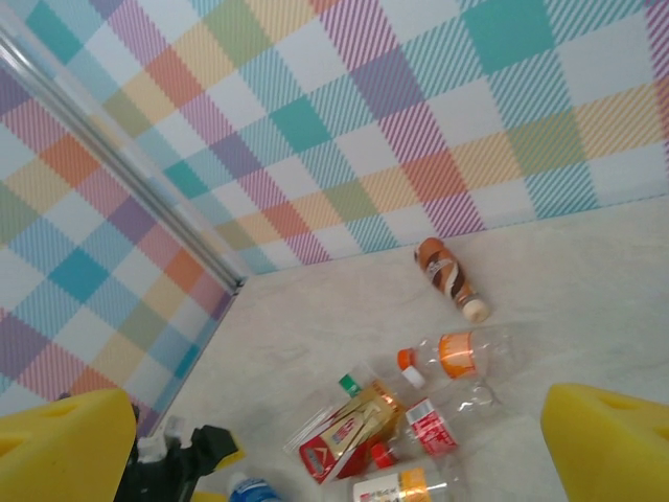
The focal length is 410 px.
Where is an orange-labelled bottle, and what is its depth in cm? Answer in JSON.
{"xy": [433, 256], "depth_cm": 64.6}
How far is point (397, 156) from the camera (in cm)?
69.1
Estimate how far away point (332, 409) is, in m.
0.610
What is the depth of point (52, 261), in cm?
80.4
